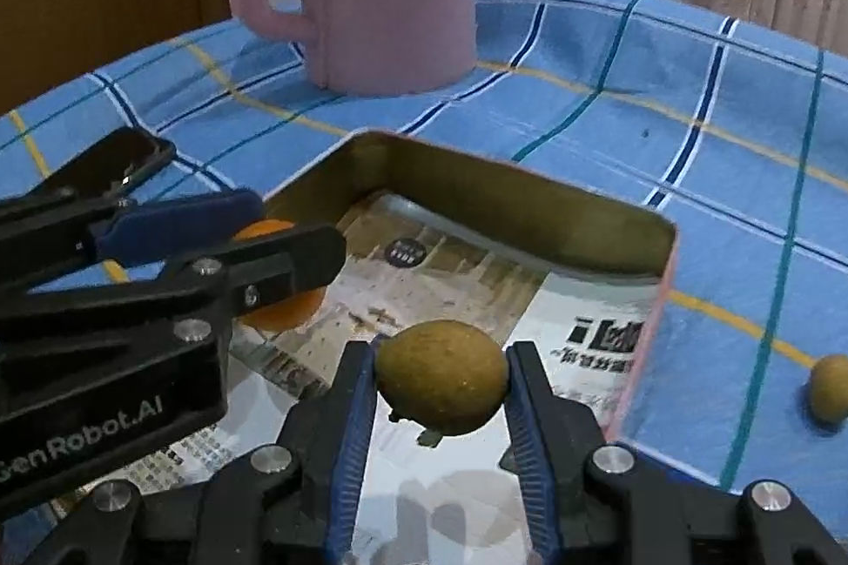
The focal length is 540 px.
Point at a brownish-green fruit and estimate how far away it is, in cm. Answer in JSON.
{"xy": [440, 375], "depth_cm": 10.4}
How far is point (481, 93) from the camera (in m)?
0.375
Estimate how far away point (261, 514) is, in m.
0.066
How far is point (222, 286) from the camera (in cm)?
10.6
